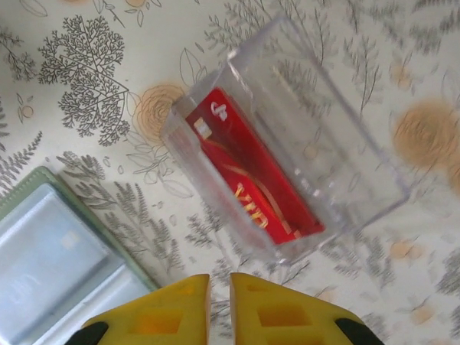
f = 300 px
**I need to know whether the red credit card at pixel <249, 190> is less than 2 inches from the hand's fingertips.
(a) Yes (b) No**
(b)

